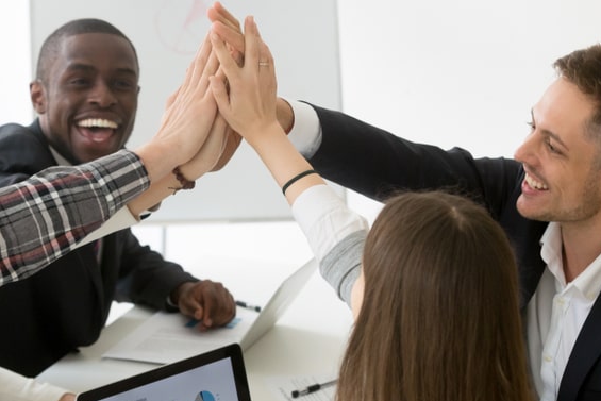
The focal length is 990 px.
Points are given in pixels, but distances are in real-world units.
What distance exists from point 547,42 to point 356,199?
856mm

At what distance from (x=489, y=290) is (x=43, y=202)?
608 mm

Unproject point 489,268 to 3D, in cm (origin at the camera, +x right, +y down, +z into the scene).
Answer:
(21, 7, 111)

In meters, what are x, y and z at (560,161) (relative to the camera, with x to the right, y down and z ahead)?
(0.41, -0.06, 1.63)

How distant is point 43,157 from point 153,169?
2.54ft

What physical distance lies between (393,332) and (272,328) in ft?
4.01

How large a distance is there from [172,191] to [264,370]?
1.89ft

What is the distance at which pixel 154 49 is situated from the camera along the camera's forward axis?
3.24 m

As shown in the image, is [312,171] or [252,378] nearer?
[312,171]

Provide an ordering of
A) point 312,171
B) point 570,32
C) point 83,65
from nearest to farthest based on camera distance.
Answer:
point 312,171 → point 83,65 → point 570,32

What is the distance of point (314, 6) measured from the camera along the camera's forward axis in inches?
129

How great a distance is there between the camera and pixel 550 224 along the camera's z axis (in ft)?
5.57

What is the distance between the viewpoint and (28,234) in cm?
131

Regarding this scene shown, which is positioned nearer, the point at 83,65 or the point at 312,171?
the point at 312,171

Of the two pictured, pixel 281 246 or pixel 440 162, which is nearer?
pixel 440 162

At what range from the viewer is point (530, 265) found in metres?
1.71

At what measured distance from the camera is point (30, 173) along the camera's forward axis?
2.11 meters

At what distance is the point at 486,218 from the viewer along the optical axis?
1.14 meters

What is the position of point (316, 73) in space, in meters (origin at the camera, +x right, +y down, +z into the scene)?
(0.05, -0.42, 3.27)

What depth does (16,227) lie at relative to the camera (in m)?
1.31

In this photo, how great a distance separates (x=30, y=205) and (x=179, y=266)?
1.09 m

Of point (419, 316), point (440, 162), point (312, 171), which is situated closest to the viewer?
point (419, 316)

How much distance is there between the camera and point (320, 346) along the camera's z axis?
2197mm
